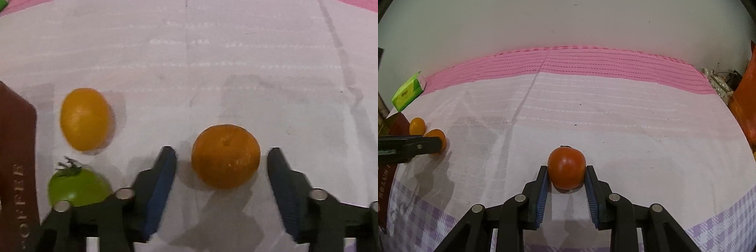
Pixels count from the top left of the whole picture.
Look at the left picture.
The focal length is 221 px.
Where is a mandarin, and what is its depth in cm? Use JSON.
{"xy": [226, 157], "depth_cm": 10.7}
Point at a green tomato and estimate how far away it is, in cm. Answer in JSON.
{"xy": [78, 186], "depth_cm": 8.9}
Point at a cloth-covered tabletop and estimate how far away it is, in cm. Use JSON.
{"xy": [255, 52], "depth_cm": 16.9}
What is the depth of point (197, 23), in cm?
17.6
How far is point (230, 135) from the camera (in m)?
0.114
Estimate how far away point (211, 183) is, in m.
0.110
